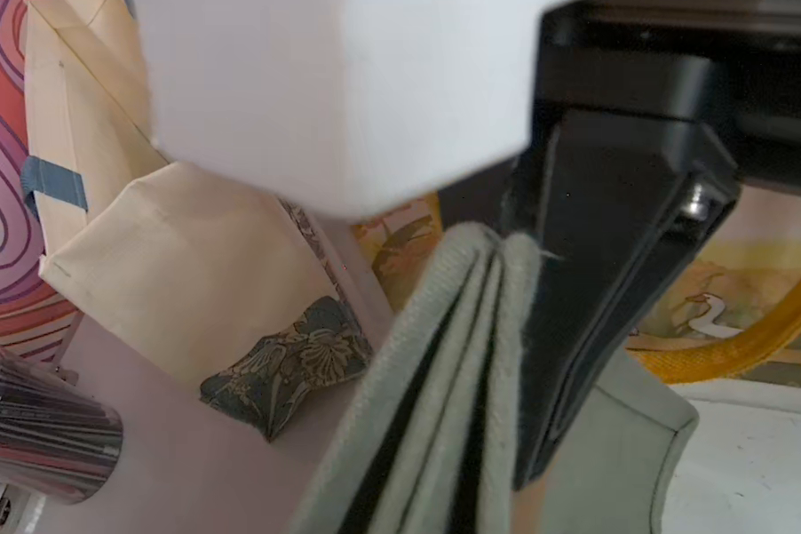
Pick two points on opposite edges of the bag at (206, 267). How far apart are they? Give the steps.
Actual size: about 32.3 cm
Edge pixels: (25, 63), (315, 390)
Size in pixels = sqrt((315 - 25)^2 + (390 - 63)^2) = 437 px
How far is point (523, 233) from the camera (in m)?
0.11
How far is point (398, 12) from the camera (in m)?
0.04
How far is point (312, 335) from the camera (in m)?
0.43
